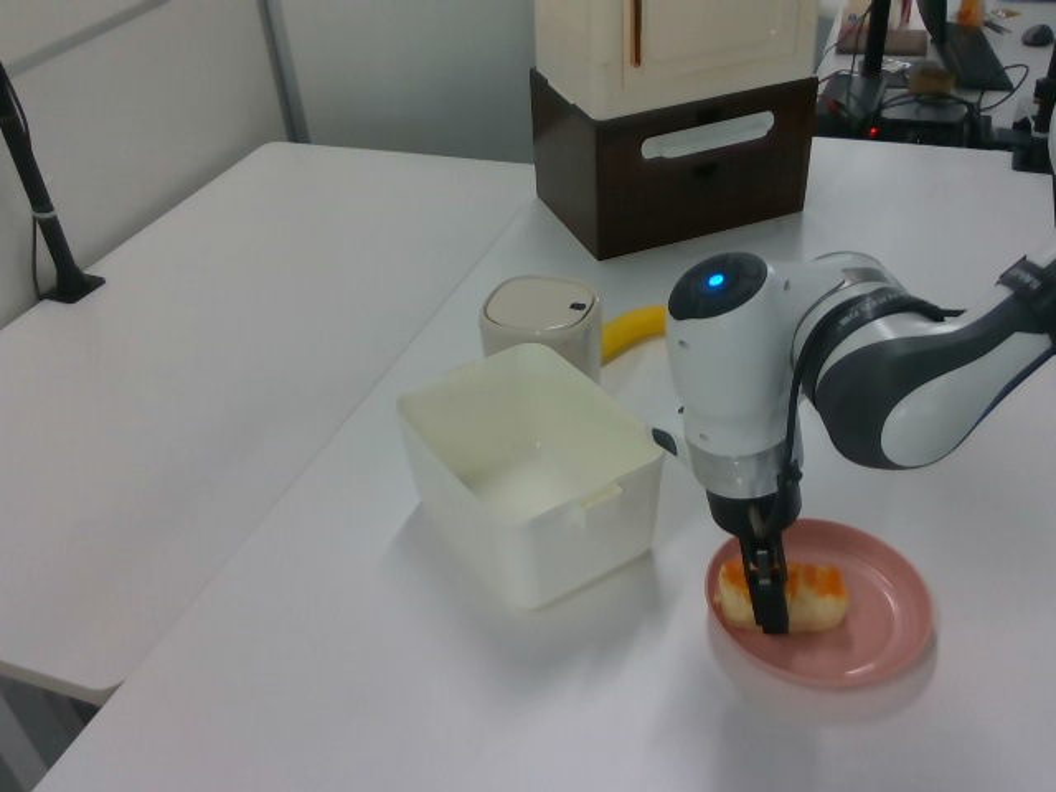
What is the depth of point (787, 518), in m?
0.80
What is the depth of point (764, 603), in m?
0.81
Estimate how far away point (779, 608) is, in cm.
81.2
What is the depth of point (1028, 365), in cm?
63.7
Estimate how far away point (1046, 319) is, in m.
0.62
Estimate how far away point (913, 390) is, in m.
0.62
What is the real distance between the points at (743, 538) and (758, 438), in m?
0.12
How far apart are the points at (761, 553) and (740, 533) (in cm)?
2.8
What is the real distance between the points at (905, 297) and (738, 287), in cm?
11.6
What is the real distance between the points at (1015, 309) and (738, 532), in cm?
28.3
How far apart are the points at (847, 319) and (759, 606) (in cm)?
26.4
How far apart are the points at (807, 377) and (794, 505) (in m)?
0.15
